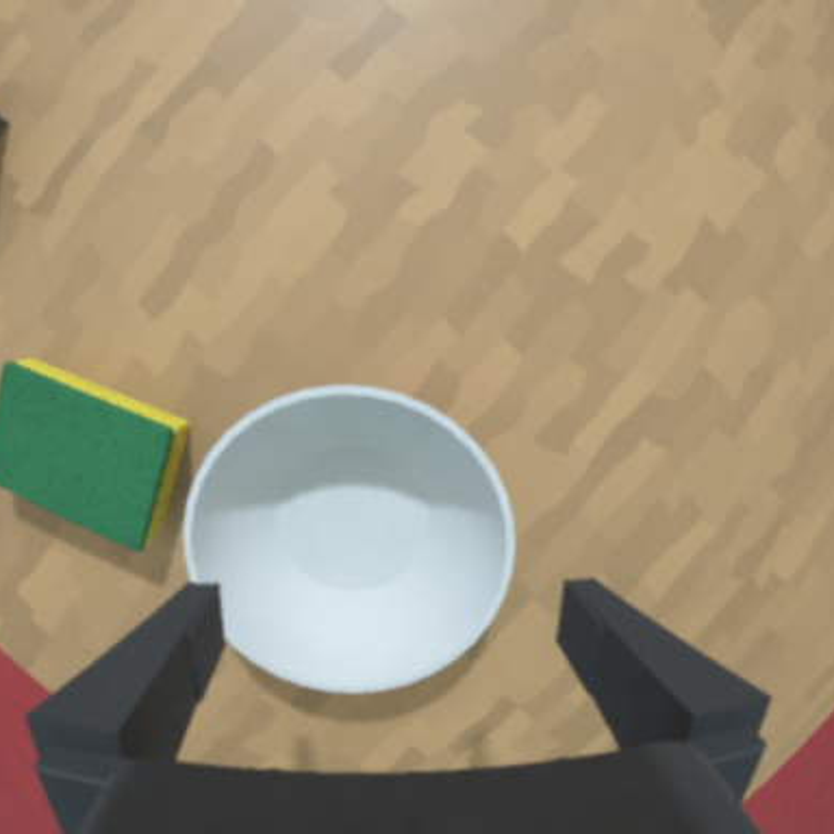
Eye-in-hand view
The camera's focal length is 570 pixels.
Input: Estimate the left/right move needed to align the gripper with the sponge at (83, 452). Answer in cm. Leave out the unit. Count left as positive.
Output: 12.3
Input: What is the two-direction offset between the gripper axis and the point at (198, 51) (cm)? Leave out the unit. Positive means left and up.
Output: (8.1, 19.3)
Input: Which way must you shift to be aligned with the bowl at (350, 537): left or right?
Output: left
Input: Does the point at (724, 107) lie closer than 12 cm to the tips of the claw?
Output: No.
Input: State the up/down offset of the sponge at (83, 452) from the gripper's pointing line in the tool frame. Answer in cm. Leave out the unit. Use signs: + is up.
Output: 1.5
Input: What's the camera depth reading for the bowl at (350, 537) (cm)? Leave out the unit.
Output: 23.9
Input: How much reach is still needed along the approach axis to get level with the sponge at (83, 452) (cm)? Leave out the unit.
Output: 10.1
